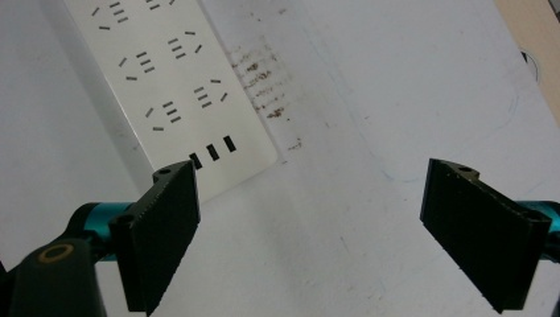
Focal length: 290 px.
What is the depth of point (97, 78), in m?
0.23
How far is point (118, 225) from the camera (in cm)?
6.2
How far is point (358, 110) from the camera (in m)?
0.26
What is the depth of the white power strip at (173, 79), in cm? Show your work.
Actual size ≈ 8.5 cm
Edges: (121, 107), (224, 53)
Size in the image = √((224 - 121)² + (107 - 53)²) = 116 px
Distance from the camera = focal length × actual size / size in the image = 290 × 8.5 / 116 = 21.2 cm
